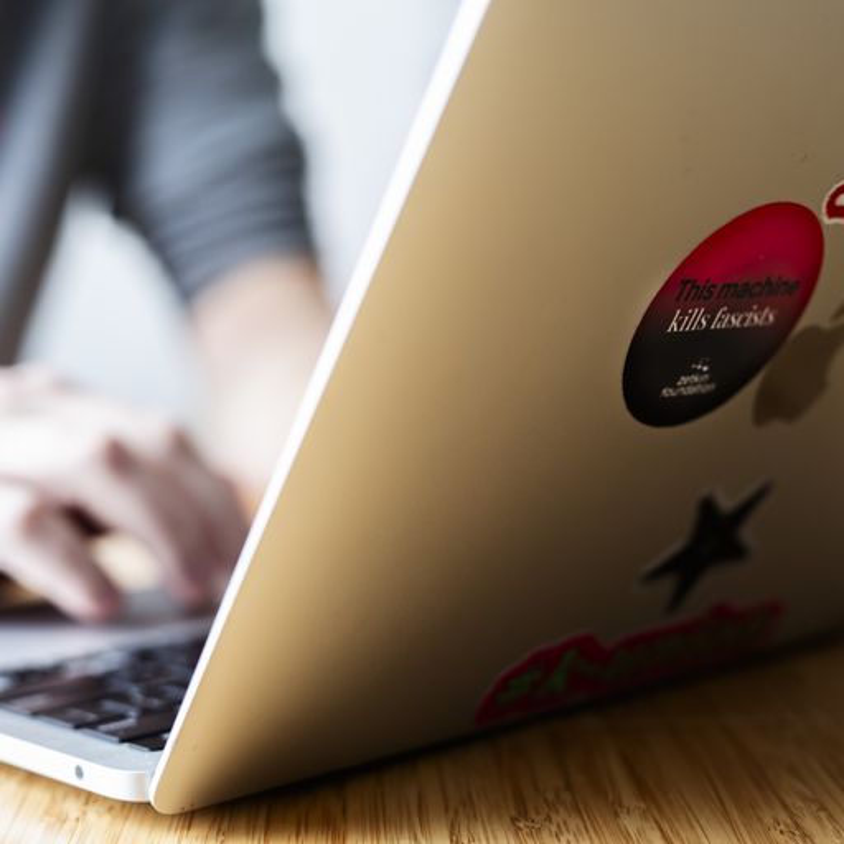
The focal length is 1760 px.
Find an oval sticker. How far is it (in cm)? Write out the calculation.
Position in the image: (722, 314)
Endpoints: (637, 417), (810, 210)
Size in the image = sqrt((810 - 637)**2 + (417 - 210)**2) = 270 px
Actual size ~ 5.1 cm
Depth = focal length * actual size / size in the image = 1760 * 5.1 / 270 = 33.2 cm
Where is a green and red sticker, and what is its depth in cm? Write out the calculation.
Position in the image: (627, 661)
Endpoints: (478, 708), (778, 618)
Size in the image = sqrt((778 - 478)**2 + (708 - 618)**2) = 313 px
Actual size ~ 6.9 cm
Depth = focal length * actual size / size in the image = 1760 * 6.9 / 313 = 38.8 cm
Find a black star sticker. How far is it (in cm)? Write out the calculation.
Position in the image: (708, 544)
Endpoints: (666, 612), (767, 483)
Size in the image = sqrt((767 - 666)**2 + (612 - 483)**2) = 164 px
Actual size ~ 3.5 cm
Depth = focal length * actual size / size in the image = 1760 * 3.5 / 164 = 37.6 cm
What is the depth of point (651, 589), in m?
0.378
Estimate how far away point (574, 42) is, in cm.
28.4
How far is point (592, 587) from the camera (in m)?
0.366
